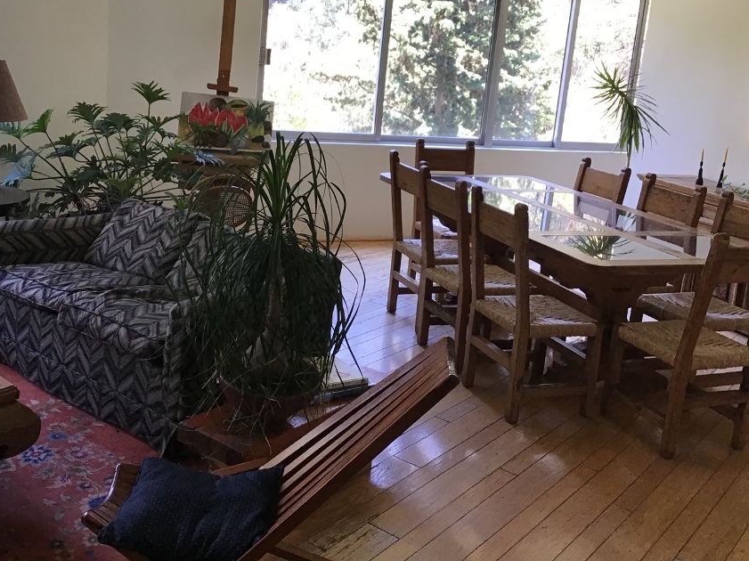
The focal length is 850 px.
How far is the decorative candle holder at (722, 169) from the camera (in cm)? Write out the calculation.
Opposite edges: (727, 147), (719, 188)
Actual size ≈ 28.6 cm
Size in the image = sqrt((727 - 719)^2 + (188 - 147)^2) = 42 px
Depth = focal length * actual size / size in the image = 850 * 28.6 / 42 = 578.8 cm
